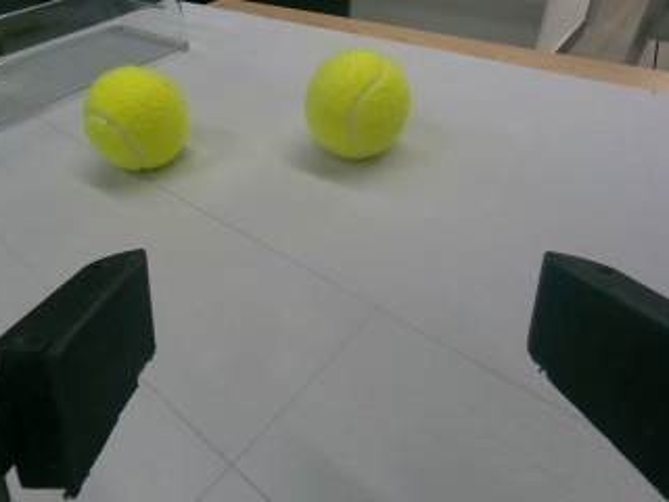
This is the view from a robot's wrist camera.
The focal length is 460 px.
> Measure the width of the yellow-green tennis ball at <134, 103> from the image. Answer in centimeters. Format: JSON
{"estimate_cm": 6.2}
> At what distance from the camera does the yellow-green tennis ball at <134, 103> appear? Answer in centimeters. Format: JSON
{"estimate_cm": 27.3}
